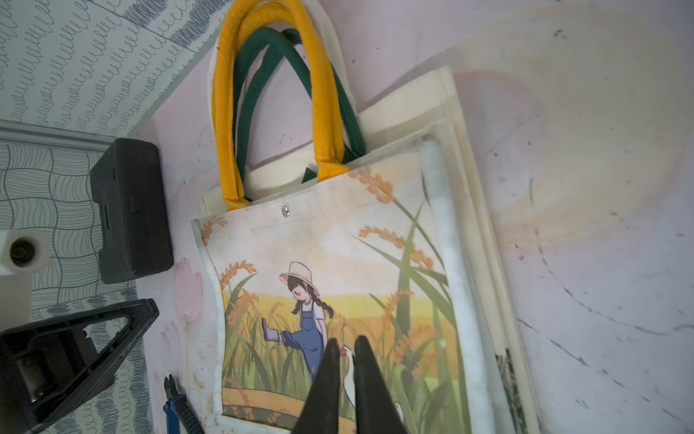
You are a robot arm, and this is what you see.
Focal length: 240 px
The fingertips would draw even with the yellow handle at (x=244, y=18) after a forward move of 9 inches.
Aligning the claw with the yellow handle at (x=244, y=18) in the end effector's frame takes 4 inches left and 5 inches up.
